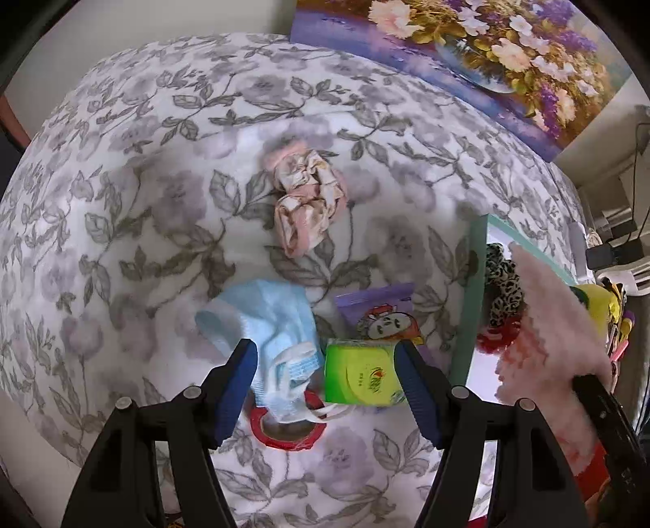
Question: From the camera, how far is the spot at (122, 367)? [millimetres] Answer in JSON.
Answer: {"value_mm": 154}

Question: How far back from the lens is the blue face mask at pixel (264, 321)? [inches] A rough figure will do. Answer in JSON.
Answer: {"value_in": 6}

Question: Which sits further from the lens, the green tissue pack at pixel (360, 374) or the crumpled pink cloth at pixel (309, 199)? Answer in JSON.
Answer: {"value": "crumpled pink cloth"}

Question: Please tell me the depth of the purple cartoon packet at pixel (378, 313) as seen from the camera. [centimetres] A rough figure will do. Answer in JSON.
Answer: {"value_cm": 18}

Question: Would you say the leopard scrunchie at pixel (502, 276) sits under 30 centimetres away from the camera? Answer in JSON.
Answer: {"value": true}

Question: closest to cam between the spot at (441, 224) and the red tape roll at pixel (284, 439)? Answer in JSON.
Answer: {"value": "red tape roll at pixel (284, 439)"}

